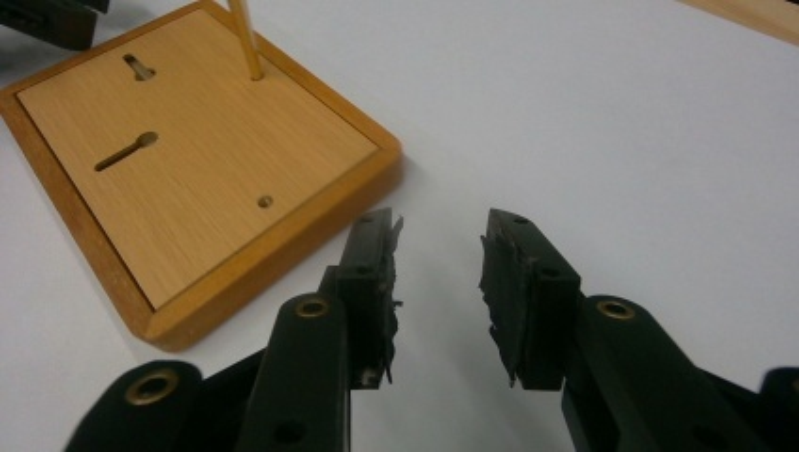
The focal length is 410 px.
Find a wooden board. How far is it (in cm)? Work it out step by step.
Location: (268, 164)
Opposite edges: (71, 232), (321, 84)
Apparent size = sqrt((321 - 71)**2 + (232 - 84)**2) = 291 px
Physical size ~ 11.7 cm
Distance from the camera = focal length * physical size / apparent size = 410 * 11.7 / 291 = 16.5 cm
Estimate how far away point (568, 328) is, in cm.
7.2
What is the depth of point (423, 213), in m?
0.17
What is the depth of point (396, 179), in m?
0.18
